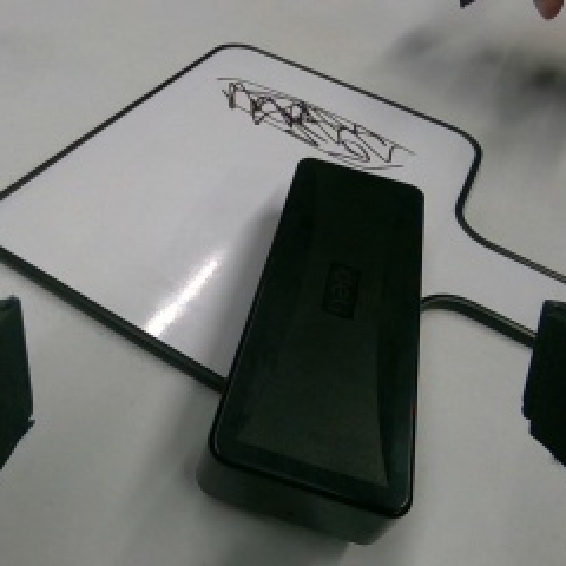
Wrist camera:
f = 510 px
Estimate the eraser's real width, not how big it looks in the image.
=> 0.047 meters
